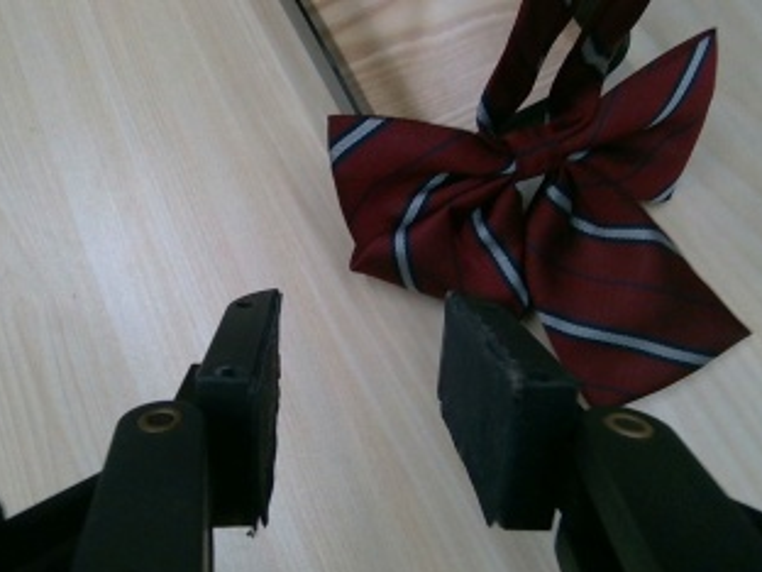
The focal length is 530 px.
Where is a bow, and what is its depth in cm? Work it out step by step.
Location: (575, 260)
Edges: (353, 258), (669, 195)
Span in the image = √((669 − 353)² + (258 − 195)²) = 322 px
True span ≈ 12.1 cm
Depth = focal length × true span / span in the image = 530 × 12.1 / 322 = 19.9 cm
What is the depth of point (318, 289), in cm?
21.2
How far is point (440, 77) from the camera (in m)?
0.21
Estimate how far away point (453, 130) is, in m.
0.17
